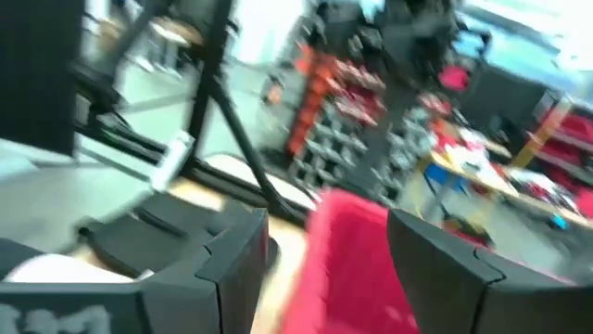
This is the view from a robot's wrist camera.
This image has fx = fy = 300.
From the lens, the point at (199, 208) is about 56 centimetres away.
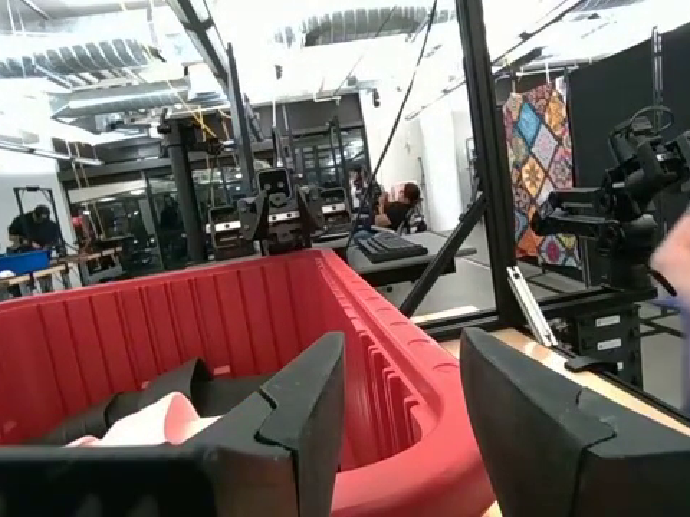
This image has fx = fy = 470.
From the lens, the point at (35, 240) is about 513 centimetres away.
